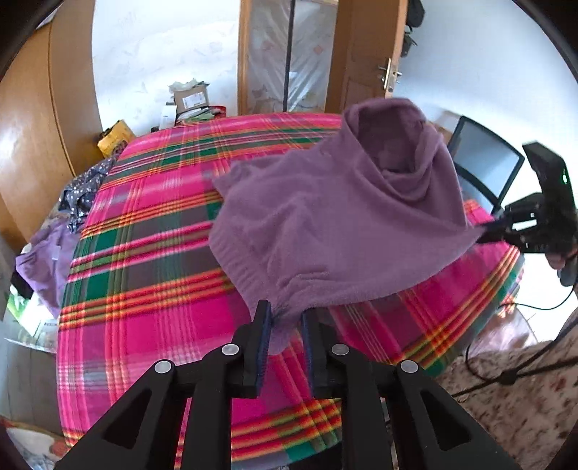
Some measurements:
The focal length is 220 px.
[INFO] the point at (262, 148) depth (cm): 41.5
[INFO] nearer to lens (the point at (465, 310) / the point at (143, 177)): point at (465, 310)
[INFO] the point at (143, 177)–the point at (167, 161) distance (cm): 6.4
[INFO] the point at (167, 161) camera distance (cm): 37.3
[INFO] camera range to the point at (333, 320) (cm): 18.9
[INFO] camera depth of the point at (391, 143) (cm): 31.0
